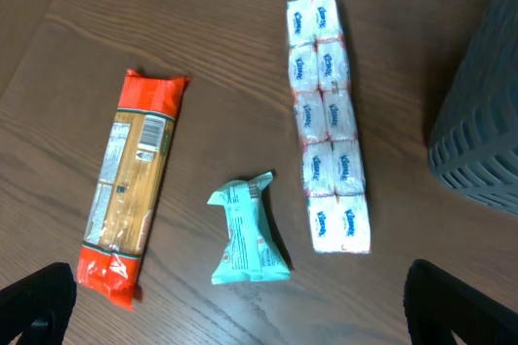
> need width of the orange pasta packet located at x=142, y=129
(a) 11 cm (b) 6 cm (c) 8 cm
c
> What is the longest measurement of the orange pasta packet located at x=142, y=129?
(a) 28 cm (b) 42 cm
a
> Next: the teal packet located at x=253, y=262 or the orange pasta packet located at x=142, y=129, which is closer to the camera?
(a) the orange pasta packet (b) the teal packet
b
